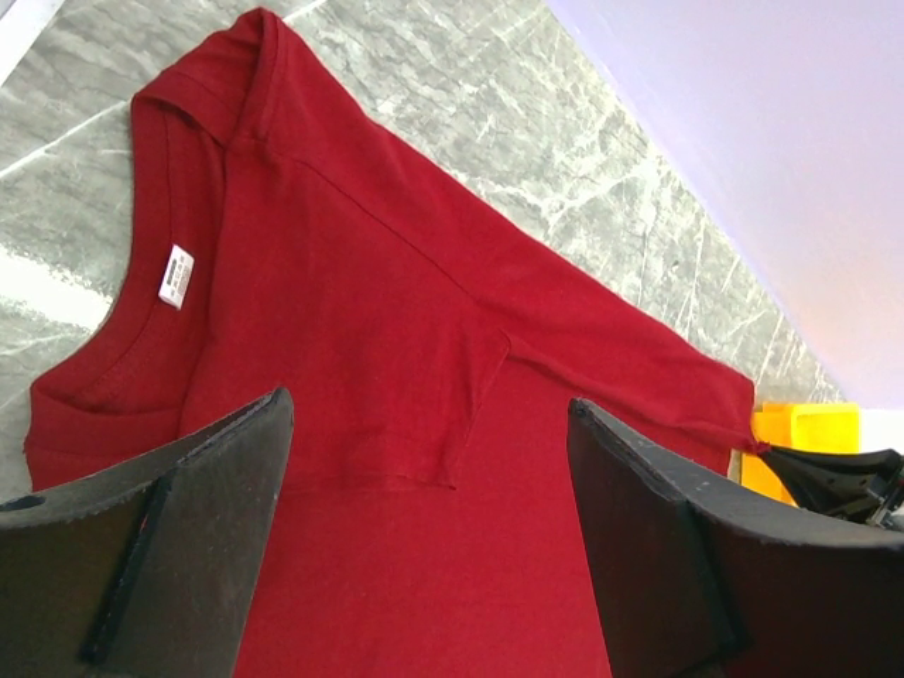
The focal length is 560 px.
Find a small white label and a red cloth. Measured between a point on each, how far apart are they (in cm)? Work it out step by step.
Small white label: at (174, 286), depth ≈ 26.3 cm
Red cloth: at (431, 339), depth ≈ 36.6 cm
Gap in the image plane ≈ 12.2 cm
Depth gap = 36.6 - 26.3 = 10.3 cm
Total distance = √(gap in the image plane² + depth gap²) = √(12.2² + 10.3²) = 16.0 cm
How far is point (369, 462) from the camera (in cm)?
32.9
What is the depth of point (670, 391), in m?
0.553
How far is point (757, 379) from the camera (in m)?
0.702
